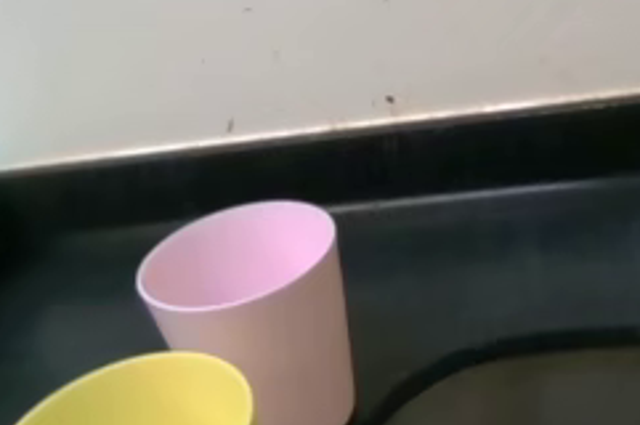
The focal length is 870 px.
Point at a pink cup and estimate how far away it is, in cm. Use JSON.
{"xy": [256, 264], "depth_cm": 36.5}
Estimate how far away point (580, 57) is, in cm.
48.3
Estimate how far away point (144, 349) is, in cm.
43.4
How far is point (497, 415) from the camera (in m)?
0.39
